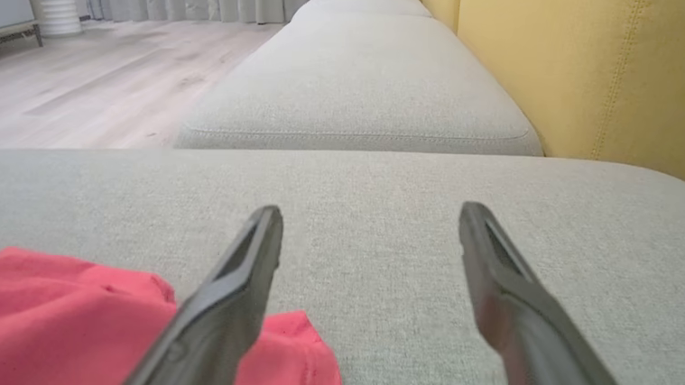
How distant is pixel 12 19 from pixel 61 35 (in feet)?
1.746

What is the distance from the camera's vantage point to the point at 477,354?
22.6 centimetres

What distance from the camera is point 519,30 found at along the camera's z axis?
0.822 m

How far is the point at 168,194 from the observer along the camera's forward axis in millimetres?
364

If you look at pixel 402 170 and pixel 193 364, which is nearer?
pixel 193 364

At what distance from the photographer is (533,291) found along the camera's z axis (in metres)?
0.076

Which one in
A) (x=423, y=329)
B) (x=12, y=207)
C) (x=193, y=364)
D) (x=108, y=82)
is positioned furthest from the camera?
(x=108, y=82)

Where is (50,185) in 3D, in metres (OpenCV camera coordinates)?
(-0.247, -0.006, 0.384)

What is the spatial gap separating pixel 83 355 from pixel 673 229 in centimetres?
39.4

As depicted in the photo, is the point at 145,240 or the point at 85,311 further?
the point at 145,240

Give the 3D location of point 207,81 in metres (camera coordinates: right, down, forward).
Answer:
(-0.624, -0.514, 2.076)

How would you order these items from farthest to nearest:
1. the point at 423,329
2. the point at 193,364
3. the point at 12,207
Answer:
the point at 12,207
the point at 423,329
the point at 193,364

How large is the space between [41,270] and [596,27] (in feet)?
2.033

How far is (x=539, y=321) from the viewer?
0.230ft

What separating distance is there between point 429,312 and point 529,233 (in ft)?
0.386

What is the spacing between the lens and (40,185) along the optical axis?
1.263 feet

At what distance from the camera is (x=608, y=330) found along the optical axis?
0.787 ft

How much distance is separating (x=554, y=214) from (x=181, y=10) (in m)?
3.905

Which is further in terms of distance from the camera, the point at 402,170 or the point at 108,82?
the point at 108,82

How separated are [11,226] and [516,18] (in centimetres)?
86.4

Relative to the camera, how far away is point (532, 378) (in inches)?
2.55

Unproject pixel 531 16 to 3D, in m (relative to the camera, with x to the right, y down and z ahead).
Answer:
(0.335, -0.313, 0.764)

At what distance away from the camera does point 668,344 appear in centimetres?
23.2
